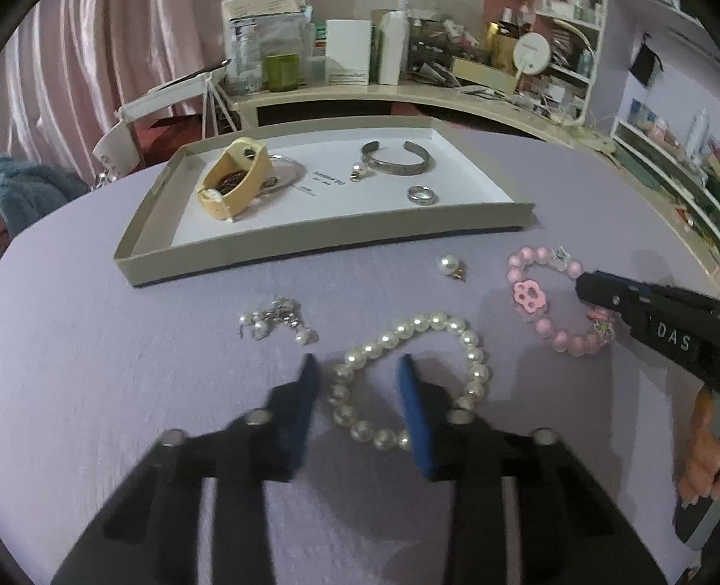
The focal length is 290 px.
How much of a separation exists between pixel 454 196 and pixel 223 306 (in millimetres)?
193

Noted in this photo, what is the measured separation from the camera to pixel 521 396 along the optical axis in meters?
0.120

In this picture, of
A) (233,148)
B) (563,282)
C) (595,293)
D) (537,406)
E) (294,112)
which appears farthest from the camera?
(294,112)

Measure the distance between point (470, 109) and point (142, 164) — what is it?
2.486ft

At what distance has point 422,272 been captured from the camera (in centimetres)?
16.9

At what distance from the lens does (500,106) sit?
0.597 m

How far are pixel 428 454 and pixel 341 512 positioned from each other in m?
0.053

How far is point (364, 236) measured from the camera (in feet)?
0.566

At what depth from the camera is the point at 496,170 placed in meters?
0.221

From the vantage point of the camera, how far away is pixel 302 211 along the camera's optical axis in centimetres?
20.3

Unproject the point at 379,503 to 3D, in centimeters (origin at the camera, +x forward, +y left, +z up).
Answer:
(9.2, -0.8, -8.3)

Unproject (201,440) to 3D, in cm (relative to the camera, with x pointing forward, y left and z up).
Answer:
(7.1, 4.9, -4.6)

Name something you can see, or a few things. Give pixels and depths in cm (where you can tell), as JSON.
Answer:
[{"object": "pearl bracelet", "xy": [387, 340]}, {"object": "small tan box", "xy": [231, 181]}, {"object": "paw charm", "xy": [530, 297], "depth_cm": 14.8}, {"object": "silver cuff", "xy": [397, 158]}, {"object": "ring", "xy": [422, 195]}, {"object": "tray", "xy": [323, 240], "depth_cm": 16.7}]

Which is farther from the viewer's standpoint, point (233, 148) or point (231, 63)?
point (231, 63)

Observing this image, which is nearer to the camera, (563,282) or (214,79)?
(563,282)

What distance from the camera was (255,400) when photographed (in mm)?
118

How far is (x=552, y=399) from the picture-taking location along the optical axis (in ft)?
0.385

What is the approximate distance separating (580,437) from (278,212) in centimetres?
24.1
